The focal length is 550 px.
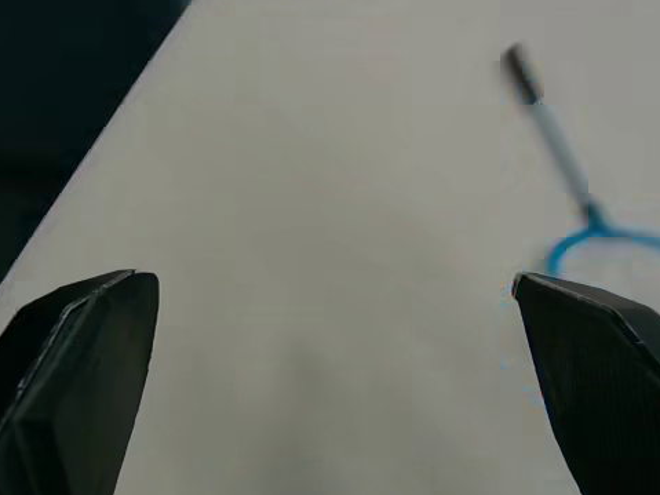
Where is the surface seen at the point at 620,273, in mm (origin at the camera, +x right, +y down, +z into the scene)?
(98, 9, 181)

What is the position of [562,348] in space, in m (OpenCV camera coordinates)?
(0.037, 0.016, 0.085)

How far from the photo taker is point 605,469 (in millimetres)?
71

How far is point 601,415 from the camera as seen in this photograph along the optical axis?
73 mm

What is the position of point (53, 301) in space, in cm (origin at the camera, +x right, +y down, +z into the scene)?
(-3.9, 0.8, 7.5)

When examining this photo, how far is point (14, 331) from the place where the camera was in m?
0.07

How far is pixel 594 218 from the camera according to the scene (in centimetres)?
19.8

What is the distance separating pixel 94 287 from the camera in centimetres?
7.8

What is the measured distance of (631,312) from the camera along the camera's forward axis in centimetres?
7.3

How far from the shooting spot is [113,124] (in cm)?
24.4

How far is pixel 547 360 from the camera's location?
0.294 ft

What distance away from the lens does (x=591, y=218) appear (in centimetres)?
19.8
